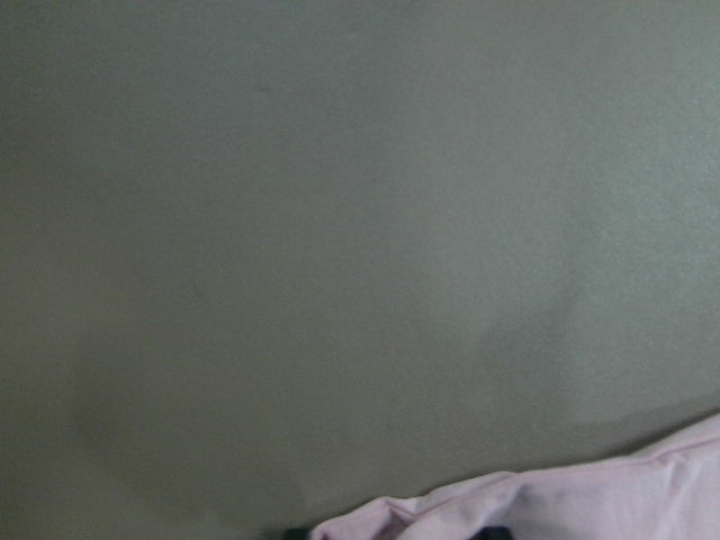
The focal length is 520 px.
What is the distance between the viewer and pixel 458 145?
167 mm

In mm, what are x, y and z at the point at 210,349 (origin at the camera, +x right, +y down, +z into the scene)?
(-46, 24, 162)

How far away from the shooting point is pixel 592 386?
0.160 meters

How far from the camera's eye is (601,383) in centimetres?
16.0

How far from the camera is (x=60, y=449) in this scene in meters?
0.159

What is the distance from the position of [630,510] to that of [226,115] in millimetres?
171

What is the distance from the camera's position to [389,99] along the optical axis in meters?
0.168

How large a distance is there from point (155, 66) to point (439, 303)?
0.118m

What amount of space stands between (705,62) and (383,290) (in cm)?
12.9

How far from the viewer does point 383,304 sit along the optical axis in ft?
0.534

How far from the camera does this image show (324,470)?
15.9cm

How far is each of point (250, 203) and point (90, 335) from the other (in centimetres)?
6.4

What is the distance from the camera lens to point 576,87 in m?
0.168

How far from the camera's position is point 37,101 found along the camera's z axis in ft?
0.548

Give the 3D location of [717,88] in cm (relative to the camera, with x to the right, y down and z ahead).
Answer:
(11.5, -6.0, 16.8)

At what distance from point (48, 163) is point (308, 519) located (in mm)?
137

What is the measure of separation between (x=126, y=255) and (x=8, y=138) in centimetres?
5.4

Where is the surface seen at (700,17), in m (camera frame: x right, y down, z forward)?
(0.111, -0.084, 0.170)
